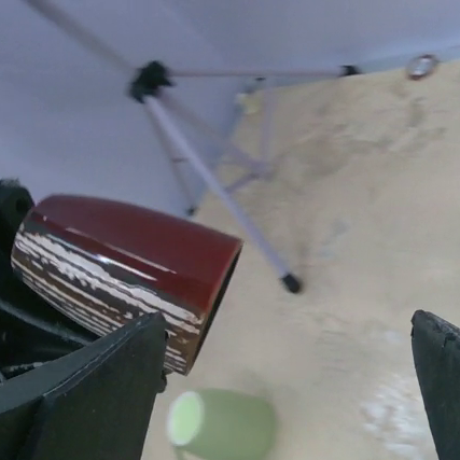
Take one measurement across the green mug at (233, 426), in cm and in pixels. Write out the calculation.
Actual size ≈ 12.3 cm
Opposite edges: (168, 436), (275, 420)
Apparent size = √((275 − 168)² + (436 − 420)²) = 108 px
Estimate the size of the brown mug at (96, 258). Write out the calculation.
Actual size ≈ 8.7 cm
Opposite edges: (21, 226), (216, 310)
Apparent size = √((216 − 21)² + (310 − 226)²) = 212 px
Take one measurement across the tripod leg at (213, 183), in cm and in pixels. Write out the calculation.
Actual size ≈ 30.7 cm
Opposite edges: (146, 97), (297, 291)
Apparent size = √((297 − 146)² + (291 − 97)²) = 246 px
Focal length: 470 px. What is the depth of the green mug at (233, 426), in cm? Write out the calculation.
Distance from the camera = focal length × actual size / apparent size = 470 × 12.3 / 108 = 53.5 cm
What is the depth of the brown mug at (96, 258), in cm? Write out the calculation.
Distance from the camera = focal length × actual size / apparent size = 470 × 8.7 / 212 = 19.3 cm
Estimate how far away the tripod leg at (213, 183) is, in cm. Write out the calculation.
Distance from the camera = focal length × actual size / apparent size = 470 × 30.7 / 246 = 58.7 cm
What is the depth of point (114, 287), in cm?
18.4
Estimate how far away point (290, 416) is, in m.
0.539
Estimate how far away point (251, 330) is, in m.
0.639
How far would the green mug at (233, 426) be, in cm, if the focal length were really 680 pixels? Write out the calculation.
Distance from the camera = focal length × actual size / apparent size = 680 × 12.3 / 108 = 77.4 cm
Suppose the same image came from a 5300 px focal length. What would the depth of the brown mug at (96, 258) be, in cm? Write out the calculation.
Distance from the camera = focal length × actual size / apparent size = 5300 × 8.7 / 212 = 217.5 cm
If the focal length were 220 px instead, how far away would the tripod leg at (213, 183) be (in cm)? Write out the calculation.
Distance from the camera = focal length × actual size / apparent size = 220 × 30.7 / 246 = 27.5 cm
